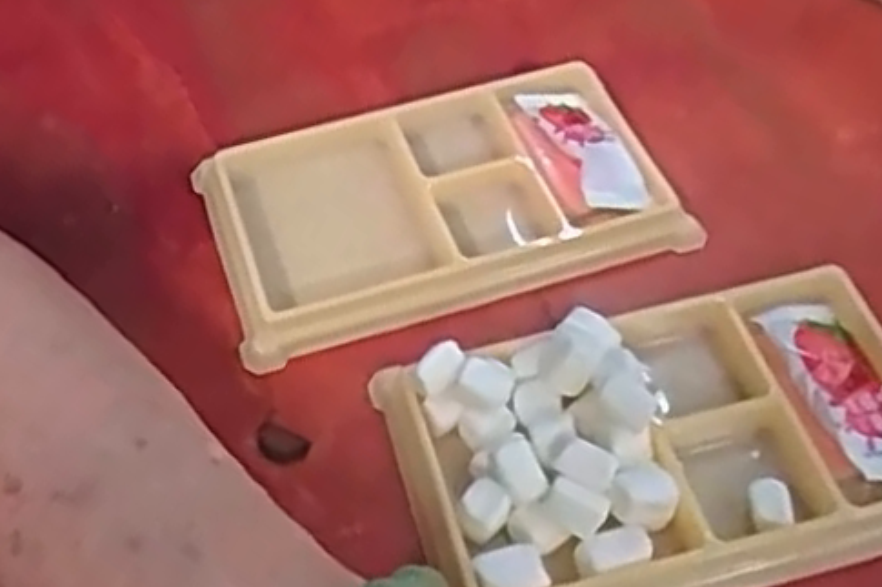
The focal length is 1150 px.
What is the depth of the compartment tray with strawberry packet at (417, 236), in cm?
34.7
